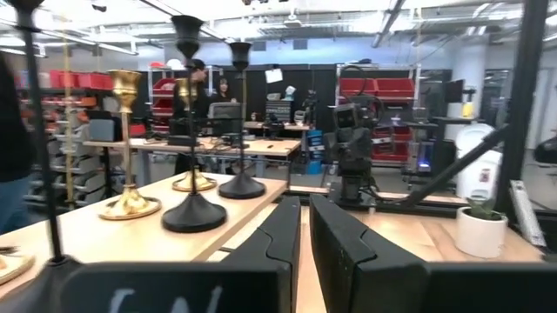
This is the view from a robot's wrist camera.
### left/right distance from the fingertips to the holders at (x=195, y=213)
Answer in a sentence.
With respect to the gripper tips, the lateral displacement of the holders at (x=195, y=213) is 9.8 cm left.

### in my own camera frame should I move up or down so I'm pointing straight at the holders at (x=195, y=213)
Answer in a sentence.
Pointing the TCP at the holders at (x=195, y=213) means moving it in the image down.

